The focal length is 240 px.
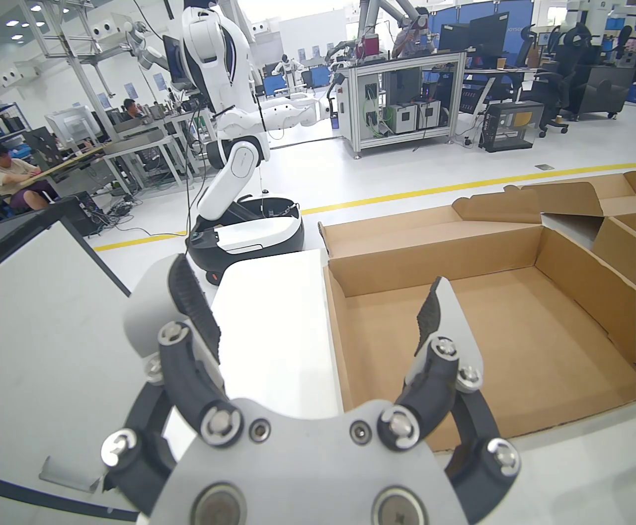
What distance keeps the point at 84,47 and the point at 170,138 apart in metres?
2.237

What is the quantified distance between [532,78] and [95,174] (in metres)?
5.698

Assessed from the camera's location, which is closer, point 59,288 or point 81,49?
point 59,288

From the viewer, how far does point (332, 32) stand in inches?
157.85

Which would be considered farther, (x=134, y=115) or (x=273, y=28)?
(x=273, y=28)

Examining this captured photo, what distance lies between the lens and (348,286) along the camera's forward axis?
0.354 m

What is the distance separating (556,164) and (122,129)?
5.052 metres

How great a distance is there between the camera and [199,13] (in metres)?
0.842

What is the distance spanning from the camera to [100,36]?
9.487 ft

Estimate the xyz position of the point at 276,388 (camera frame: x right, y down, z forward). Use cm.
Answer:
(-4.0, 14.9, 28.6)

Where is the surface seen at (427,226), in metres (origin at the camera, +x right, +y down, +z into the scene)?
(0.246, -0.080, 0.491)

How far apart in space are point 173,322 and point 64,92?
6.293 meters

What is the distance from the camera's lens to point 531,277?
324 millimetres

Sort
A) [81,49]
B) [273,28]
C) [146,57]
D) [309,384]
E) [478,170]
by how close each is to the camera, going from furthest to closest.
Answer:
[273,28]
[81,49]
[146,57]
[478,170]
[309,384]

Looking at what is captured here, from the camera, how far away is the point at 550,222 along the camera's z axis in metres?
0.408

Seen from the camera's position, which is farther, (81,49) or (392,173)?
(81,49)

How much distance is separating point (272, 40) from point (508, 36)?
378.9cm

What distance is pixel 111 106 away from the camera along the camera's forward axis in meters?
3.731

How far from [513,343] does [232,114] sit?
1123 millimetres

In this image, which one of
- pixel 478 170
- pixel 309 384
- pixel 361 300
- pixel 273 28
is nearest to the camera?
pixel 309 384

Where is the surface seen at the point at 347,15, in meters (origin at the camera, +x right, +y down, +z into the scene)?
(0.668, -4.410, 3.904)

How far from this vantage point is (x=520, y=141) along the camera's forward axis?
2.378 m

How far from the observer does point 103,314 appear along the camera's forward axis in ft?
1.475
